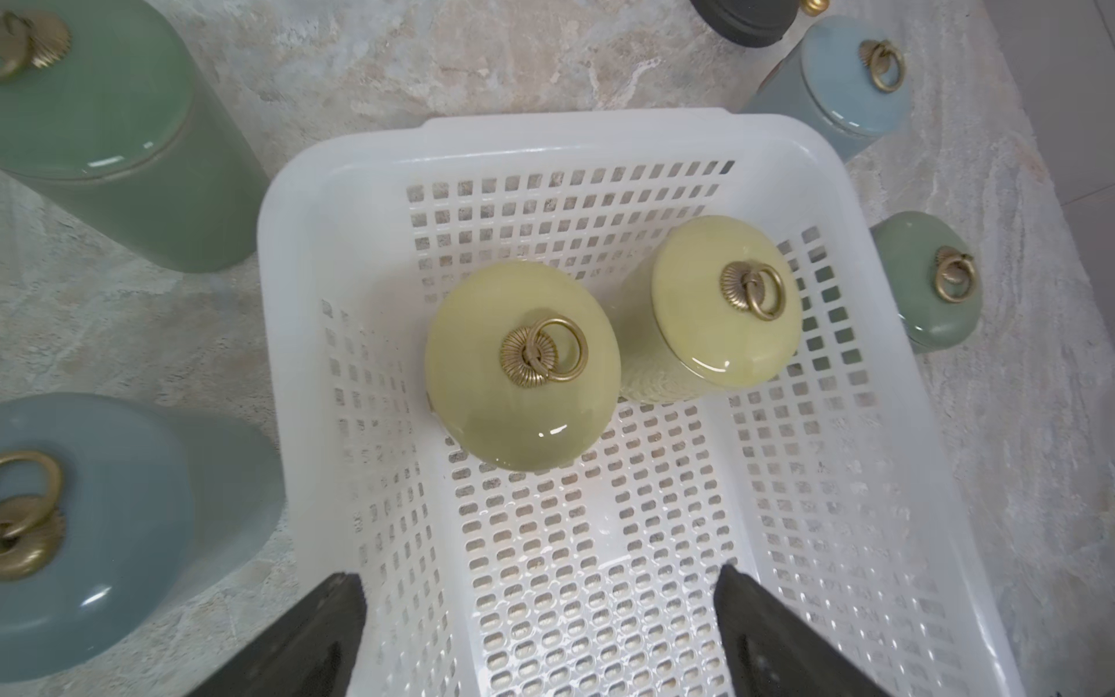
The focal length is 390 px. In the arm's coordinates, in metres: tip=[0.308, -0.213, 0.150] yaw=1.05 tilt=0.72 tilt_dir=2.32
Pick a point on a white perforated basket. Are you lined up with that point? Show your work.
White perforated basket: at (540, 582)
Going straight down, the gripper lands at: (487, 506)
Offset right in the picture ≈ 0.031 m
Offset up in the picture ≈ -0.041 m
Picture right, in the arm's axes = (cos(yaw), sin(yaw)) = (cos(1.05), sin(1.05)) = (0.498, 0.867)
Picture up, in the arm's axes = (-sin(yaw), cos(yaw)) = (-0.867, 0.498)
Move = offset right × picture right + offset up × picture up = 0.031 × (0.498, 0.867) + (-0.041) × (-0.867, 0.498) = (0.051, 0.006) m
New position = tip + move = (0.308, -0.213) + (0.051, 0.006) = (0.359, -0.207) m
Distance to move = √(0.051² + 0.006²) = 0.051 m
Lined up (within 0.02 m)? 0.051 ≥ 0.02, so no
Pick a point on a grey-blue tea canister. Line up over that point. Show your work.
Grey-blue tea canister: at (838, 83)
Going straight down, the gripper lands at: (487, 506)
Offset right in the picture ≈ 0.198 m
Offset up in the picture ≈ 0.232 m
Picture right, in the arm's axes = (cos(yaw), sin(yaw)) = (cos(1.05), sin(1.05)) = (0.498, 0.867)
Picture up, in the arm's axes = (-sin(yaw), cos(yaw)) = (-0.867, 0.498)
Move = offset right × picture right + offset up × picture up = 0.198 × (0.498, 0.867) + 0.232 × (-0.867, 0.498) = (-0.103, 0.287) m
New position = tip + move = (0.308, -0.213) + (-0.103, 0.287) = (0.205, 0.074) m
Distance to move = √((-0.103)² + 0.287²) = 0.305 m
Lined up before moving (within 0.02 m)? 0.305 ≥ 0.02, so no
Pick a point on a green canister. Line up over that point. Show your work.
Green canister: at (927, 257)
Going straight down, the gripper lands at: (487, 506)
Offset right in the picture ≈ 0.250 m
Offset up in the picture ≈ 0.133 m
Picture right, in the arm's axes = (cos(yaw), sin(yaw)) = (cos(1.05), sin(1.05)) = (0.498, 0.867)
Picture up, in the arm's axes = (-sin(yaw), cos(yaw)) = (-0.867, 0.498)
Move = offset right × picture right + offset up × picture up = 0.250 × (0.498, 0.867) + 0.133 × (-0.867, 0.498) = (0.009, 0.283) m
New position = tip + move = (0.308, -0.213) + (0.009, 0.283) = (0.317, 0.070) m
Distance to move = √(0.009² + 0.283²) = 0.283 m
Lined up before moving (within 0.02 m)? 0.283 ≥ 0.02, so no
